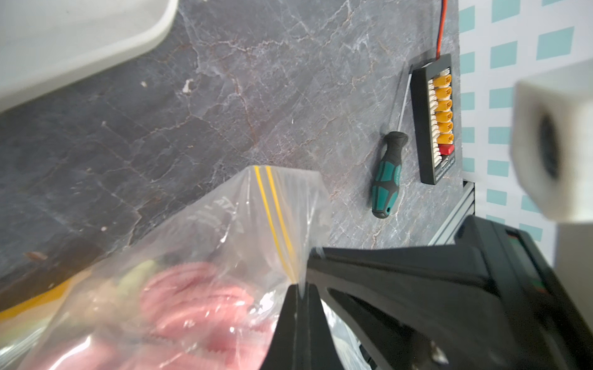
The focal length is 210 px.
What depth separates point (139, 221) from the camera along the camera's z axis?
11.6 centimetres

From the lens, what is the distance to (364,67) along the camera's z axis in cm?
19.4

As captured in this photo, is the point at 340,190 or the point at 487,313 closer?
the point at 487,313

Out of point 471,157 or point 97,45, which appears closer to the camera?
point 97,45

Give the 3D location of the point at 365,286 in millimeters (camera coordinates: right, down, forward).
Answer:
(30, 40, 90)

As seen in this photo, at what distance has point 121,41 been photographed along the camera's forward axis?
0.096 metres

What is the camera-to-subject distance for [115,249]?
112 millimetres

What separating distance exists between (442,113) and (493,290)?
0.241m

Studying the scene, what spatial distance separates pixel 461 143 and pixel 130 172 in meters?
0.450

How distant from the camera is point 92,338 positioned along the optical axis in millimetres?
106

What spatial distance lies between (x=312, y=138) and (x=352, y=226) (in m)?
0.101

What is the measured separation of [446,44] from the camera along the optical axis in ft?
0.912

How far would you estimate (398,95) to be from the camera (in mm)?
232

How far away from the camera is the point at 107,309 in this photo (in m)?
0.109

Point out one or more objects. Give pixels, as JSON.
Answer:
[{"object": "yellow zip strip", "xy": [273, 217]}]

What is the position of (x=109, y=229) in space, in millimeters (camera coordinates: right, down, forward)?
(-94, 21, 109)

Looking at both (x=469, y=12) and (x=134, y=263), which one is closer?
(x=134, y=263)

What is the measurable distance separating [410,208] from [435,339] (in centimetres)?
23.9
